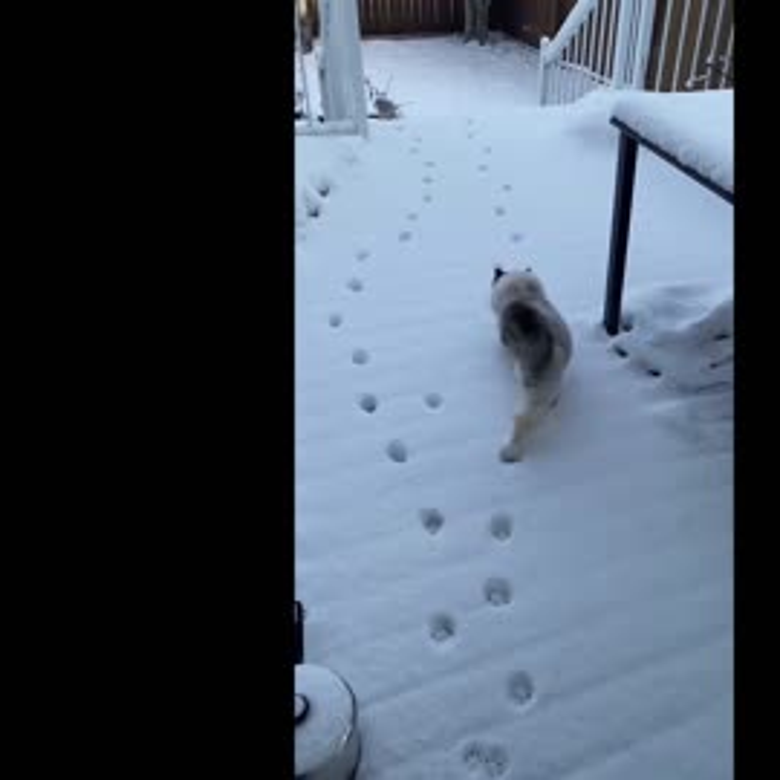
I'd like the distance from the camera to the white fluffy animal. Tell me briefly.
Roughly 2.09 m.

